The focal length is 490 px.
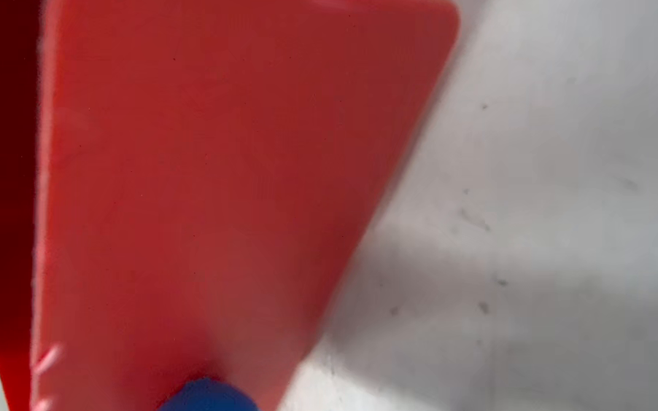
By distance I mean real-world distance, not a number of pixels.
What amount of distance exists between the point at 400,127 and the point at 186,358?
60mm

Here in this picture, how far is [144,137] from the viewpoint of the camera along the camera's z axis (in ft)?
0.201

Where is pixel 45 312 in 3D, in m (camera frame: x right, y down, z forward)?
(-0.044, 0.015, 0.067)

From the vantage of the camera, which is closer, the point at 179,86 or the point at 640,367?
the point at 179,86

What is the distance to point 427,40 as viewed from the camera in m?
0.088

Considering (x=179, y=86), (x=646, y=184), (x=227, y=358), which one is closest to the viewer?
(x=179, y=86)

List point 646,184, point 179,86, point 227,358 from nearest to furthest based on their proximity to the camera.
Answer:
point 179,86
point 646,184
point 227,358

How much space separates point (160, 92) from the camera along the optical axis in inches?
2.34

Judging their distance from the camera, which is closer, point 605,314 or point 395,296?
point 605,314

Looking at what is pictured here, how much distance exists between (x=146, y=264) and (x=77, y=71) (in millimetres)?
33

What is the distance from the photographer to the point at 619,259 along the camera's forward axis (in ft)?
0.279

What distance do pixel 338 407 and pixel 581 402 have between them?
0.059m

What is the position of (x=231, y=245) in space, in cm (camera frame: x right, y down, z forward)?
(-1.8, 0.7, 8.5)

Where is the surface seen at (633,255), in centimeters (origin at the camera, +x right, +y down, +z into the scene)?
(4.2, 0.7, 8.4)

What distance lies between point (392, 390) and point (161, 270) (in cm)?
6.7

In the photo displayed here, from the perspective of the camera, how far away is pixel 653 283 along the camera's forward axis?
8.3cm

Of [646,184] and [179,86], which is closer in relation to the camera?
[179,86]

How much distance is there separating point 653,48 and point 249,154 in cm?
5.6

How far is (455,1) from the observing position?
0.097 m

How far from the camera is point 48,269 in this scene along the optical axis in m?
0.063

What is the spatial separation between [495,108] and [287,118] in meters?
0.039

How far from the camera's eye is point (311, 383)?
5.48 inches

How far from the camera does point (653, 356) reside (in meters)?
0.084
